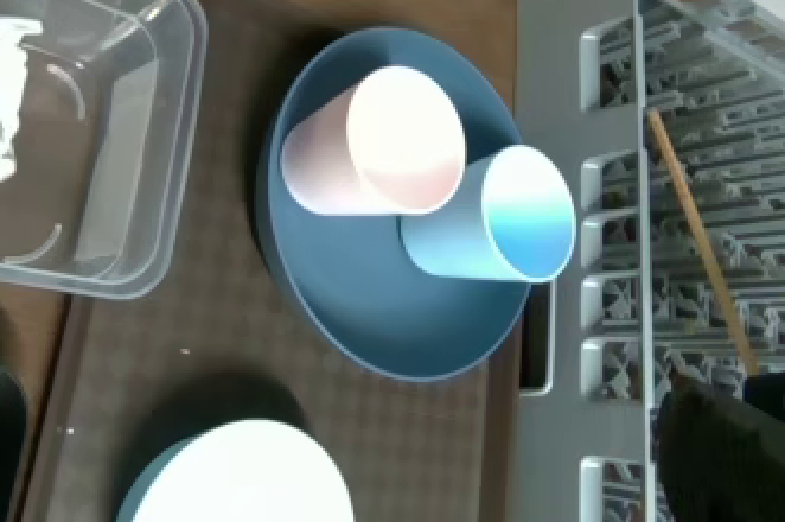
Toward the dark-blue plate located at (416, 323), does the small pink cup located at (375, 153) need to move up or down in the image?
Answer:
down
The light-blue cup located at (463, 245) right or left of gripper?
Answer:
right
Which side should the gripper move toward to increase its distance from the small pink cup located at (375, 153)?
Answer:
left
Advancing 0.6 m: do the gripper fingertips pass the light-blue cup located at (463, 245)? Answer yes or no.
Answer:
yes
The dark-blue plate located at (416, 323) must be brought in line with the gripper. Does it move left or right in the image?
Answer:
left
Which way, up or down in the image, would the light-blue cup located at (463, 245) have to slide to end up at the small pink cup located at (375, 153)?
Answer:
up
